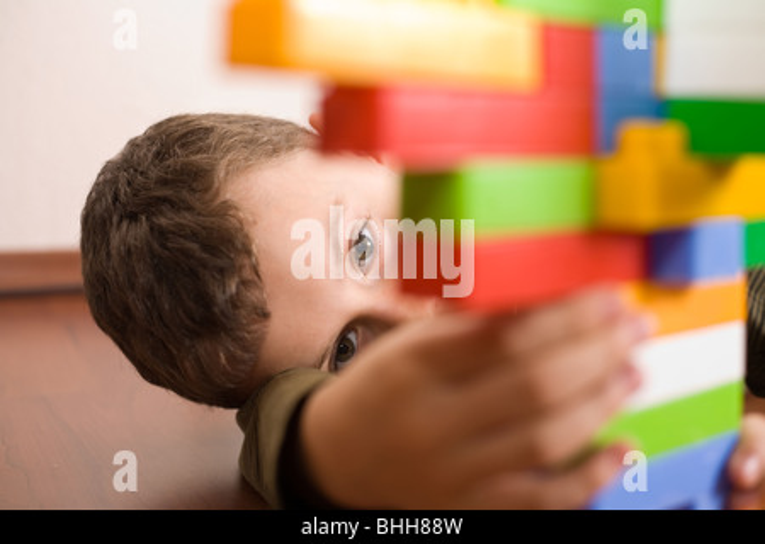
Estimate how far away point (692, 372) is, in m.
0.526
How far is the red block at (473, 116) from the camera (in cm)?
47.2
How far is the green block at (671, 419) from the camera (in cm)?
52.7
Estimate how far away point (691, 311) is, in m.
0.524
